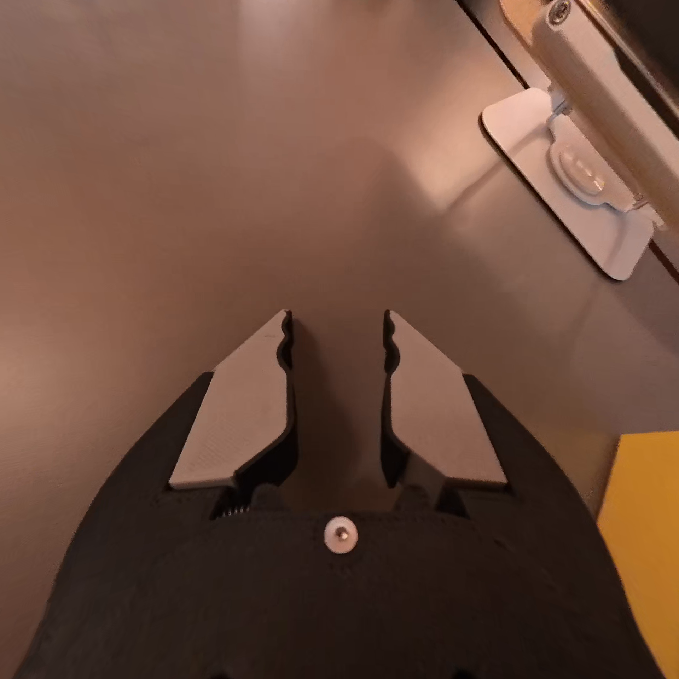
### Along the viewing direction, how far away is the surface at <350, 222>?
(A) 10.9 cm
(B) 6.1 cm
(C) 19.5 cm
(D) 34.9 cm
C

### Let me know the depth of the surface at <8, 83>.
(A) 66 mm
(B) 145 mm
B

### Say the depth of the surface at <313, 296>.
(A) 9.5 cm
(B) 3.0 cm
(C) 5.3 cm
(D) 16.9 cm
D

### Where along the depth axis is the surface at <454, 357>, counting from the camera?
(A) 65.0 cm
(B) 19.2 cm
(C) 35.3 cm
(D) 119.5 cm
B

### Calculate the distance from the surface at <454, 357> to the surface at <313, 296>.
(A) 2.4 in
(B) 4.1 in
B

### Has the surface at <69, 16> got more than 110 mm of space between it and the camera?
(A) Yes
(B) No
A

